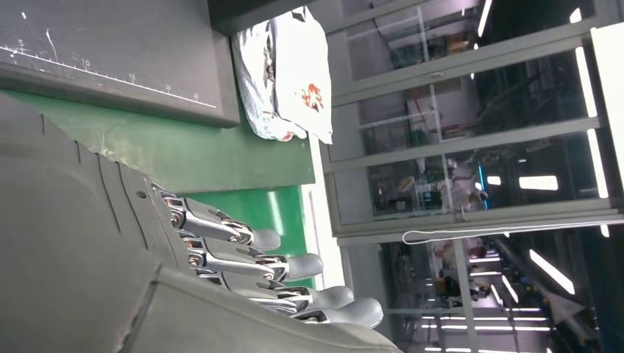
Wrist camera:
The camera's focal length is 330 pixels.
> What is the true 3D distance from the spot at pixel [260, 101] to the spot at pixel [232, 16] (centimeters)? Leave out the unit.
14.1
